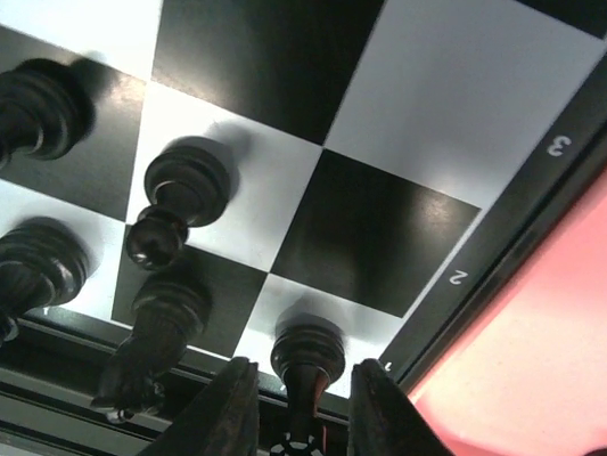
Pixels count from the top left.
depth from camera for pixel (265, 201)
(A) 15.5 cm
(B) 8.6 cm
(B) 8.6 cm
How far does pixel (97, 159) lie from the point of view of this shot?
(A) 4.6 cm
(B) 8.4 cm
(B) 8.4 cm
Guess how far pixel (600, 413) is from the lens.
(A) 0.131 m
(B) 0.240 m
(A) 0.131 m
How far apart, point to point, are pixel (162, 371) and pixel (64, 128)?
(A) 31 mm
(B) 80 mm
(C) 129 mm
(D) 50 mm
(D) 50 mm
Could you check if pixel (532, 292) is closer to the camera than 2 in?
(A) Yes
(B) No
(B) No
